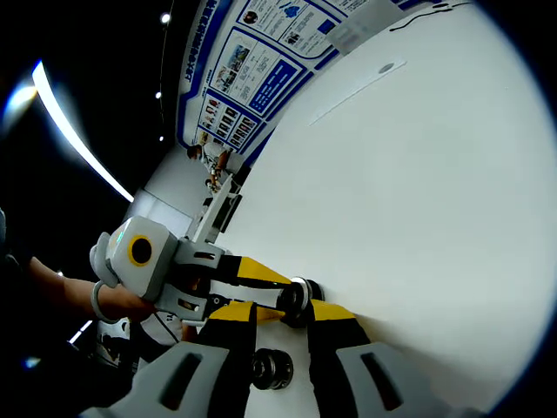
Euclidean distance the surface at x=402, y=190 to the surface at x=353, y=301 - 9.2 cm.
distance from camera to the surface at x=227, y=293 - 31.5 cm.
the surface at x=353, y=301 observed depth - 11.2 cm.
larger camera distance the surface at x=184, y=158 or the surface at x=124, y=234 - The surface at x=184, y=158.
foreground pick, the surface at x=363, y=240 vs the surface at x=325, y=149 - The surface at x=363, y=240.
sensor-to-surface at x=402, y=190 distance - 12.1 cm.
